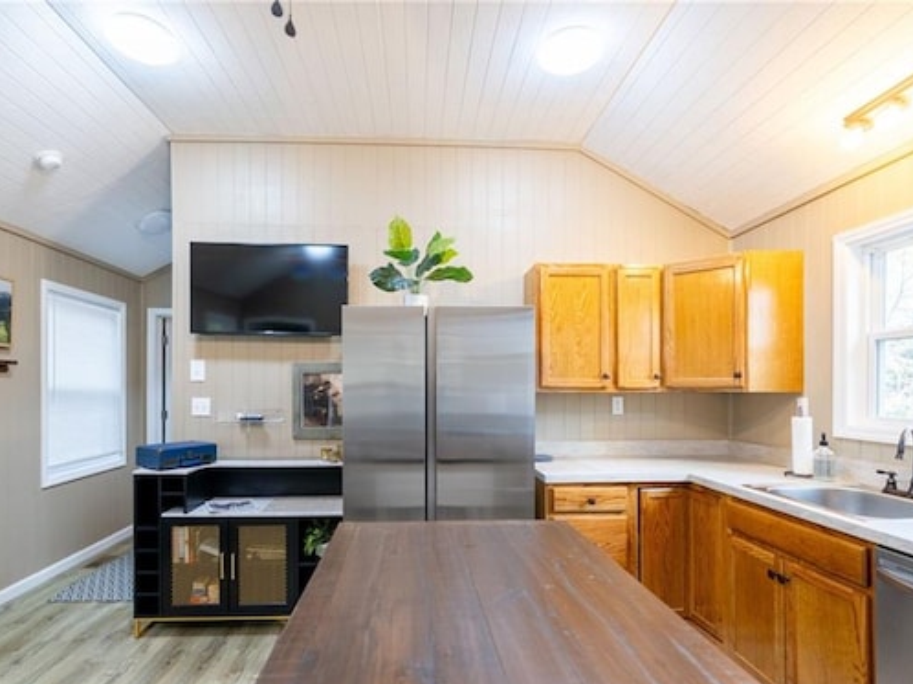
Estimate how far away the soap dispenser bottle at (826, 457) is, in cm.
244.5
